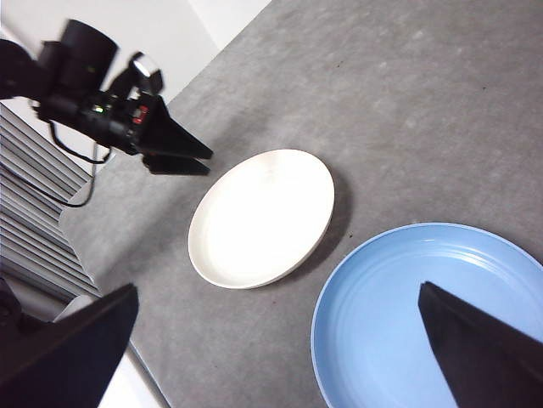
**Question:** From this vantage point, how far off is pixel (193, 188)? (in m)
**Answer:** 0.601 meters

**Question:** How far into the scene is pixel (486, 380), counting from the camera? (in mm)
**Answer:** 89 millimeters

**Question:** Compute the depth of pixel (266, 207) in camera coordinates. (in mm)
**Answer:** 488 millimeters

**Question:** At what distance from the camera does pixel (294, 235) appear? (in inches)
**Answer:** 17.2 inches

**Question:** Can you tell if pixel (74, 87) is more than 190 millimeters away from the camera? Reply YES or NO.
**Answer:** YES

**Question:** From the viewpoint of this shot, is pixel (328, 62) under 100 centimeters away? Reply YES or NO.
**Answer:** YES

